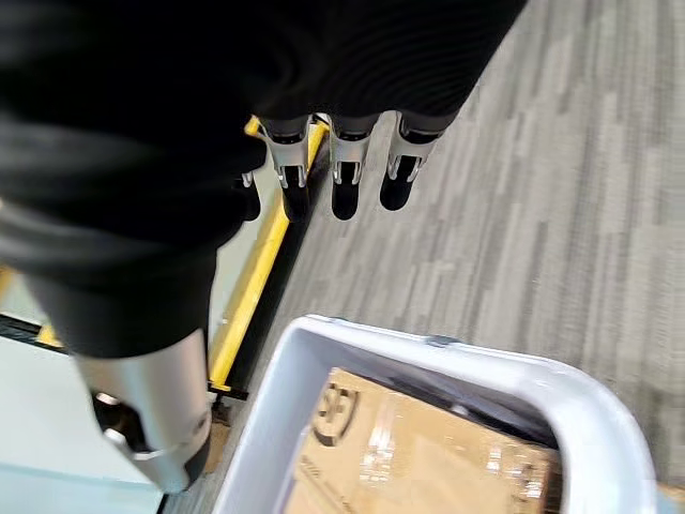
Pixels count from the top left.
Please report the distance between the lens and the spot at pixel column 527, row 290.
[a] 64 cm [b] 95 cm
a
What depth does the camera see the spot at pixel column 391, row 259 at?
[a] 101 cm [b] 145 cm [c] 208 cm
a
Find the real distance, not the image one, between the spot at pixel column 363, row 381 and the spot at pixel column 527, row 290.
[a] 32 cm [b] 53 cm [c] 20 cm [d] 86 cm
b
